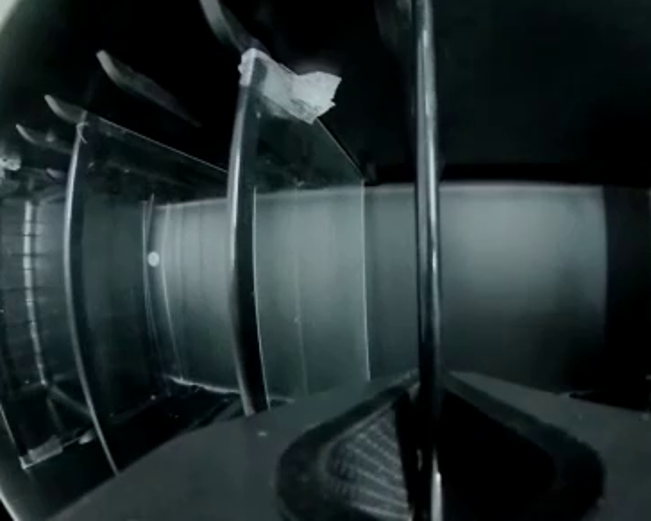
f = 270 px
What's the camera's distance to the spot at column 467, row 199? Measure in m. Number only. 0.28
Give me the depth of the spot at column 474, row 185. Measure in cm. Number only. 27
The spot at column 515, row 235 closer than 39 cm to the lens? yes
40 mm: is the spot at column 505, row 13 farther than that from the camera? yes
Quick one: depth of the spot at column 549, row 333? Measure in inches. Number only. 10
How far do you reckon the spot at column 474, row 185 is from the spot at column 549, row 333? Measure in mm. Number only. 209
